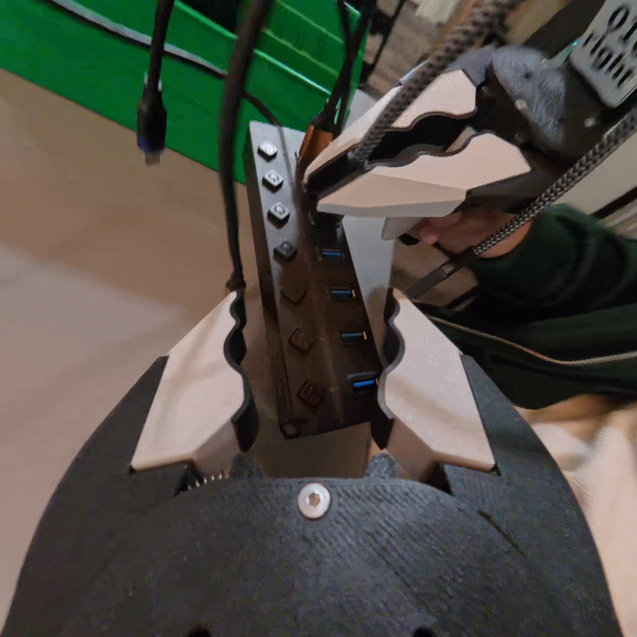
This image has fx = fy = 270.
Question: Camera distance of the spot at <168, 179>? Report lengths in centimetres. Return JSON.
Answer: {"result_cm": 22}

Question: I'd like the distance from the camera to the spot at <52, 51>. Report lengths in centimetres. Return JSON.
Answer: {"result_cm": 19}

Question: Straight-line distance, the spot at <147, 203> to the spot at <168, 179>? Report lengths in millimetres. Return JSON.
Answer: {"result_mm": 33}

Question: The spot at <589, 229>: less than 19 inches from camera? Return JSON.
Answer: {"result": true}

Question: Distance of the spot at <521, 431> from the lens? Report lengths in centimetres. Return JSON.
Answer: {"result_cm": 7}

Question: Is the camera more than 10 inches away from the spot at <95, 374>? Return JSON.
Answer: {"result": false}

